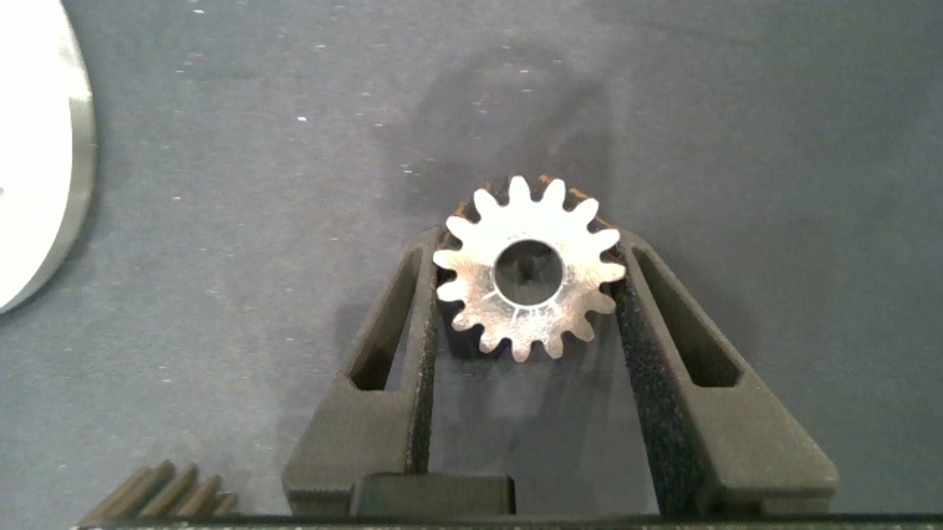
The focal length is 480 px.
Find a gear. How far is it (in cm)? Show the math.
Pixel: (532, 271)
Opposite edges: (518, 176), (538, 340)
Size in pixels = sqrt((538 - 518)^2 + (340 - 176)^2) = 165 px
Real size: about 3.7 cm
Distance = focal length * real size / size in pixels = 480 * 3.7 / 165 = 10.8 cm
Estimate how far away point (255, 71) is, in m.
0.122
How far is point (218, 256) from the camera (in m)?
0.134
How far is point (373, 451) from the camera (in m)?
0.066
